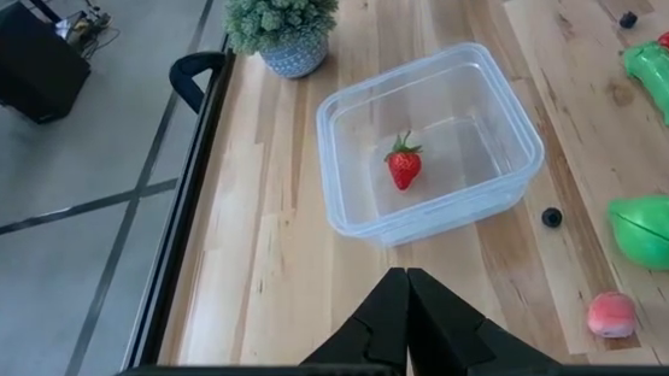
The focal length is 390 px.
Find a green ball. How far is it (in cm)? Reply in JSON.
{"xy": [658, 227], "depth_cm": 24.1}
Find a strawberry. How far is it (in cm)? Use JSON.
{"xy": [404, 162], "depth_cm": 35.8}
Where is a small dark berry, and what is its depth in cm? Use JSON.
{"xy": [551, 215], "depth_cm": 30.9}
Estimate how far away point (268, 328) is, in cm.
34.5
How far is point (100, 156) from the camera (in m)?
2.53
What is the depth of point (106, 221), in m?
2.13
